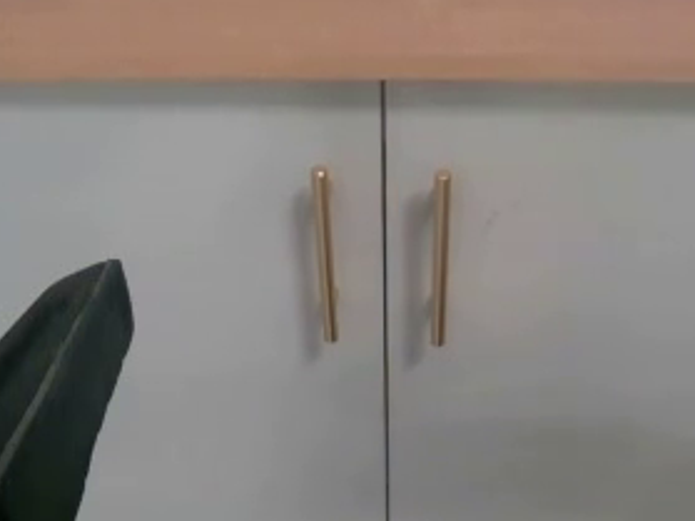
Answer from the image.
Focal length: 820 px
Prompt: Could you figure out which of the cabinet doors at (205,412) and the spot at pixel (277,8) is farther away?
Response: The more distant is the cabinet doors at (205,412).

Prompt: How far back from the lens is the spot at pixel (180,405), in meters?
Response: Looks like 0.669 meters.

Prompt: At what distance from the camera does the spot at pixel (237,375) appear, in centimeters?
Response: 64.3 centimeters, roughly.

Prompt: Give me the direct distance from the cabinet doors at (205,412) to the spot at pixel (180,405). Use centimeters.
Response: Approximately 2.1 centimeters.

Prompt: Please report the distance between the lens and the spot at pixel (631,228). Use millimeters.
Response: 531 millimeters.

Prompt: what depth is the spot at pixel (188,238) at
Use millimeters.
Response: It's about 562 millimeters away.

